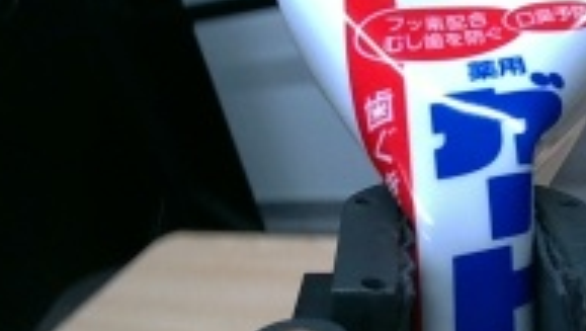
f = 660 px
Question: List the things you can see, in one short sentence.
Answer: I can see a tube with Japanese print, dark gripper jaws and a light wood-coloured surface.

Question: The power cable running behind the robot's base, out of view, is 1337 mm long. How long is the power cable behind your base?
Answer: The power cable is 1337 mm long.

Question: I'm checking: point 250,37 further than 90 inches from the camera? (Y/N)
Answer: N

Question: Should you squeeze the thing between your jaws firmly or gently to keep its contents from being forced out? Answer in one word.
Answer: Gently

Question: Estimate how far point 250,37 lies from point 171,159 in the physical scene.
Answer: About 13.5 inches.

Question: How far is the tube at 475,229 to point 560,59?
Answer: Best guess: 1.1 inches.

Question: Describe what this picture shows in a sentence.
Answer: A dark gripper holds a white, red and blue tube with Japanese writing on it, with a light wood-coloured surface and a dark area behind.

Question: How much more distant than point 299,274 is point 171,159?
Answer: By about 39.3 inches.

